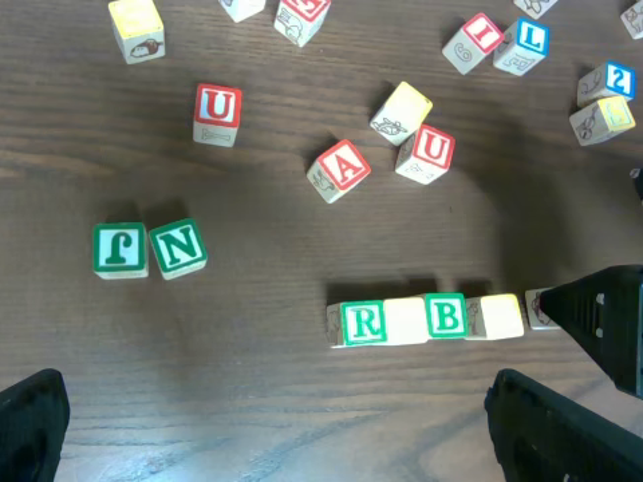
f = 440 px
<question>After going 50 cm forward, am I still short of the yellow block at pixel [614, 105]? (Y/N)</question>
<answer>N</answer>
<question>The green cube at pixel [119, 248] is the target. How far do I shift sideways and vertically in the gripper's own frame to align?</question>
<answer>It's 9.2 cm to the left and 4.6 cm down.</answer>
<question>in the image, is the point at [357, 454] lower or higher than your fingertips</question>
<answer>In the image, the point at [357, 454] appears lower than the fingertips.</answer>
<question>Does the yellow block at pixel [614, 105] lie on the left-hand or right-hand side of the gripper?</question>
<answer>It's right for the yellow block at pixel [614, 105].</answer>
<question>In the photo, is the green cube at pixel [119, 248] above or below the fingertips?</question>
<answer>The green cube at pixel [119, 248] appears above the fingertips in the photo.</answer>
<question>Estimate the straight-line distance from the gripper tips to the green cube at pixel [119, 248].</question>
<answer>Approximately 19.1 cm.</answer>
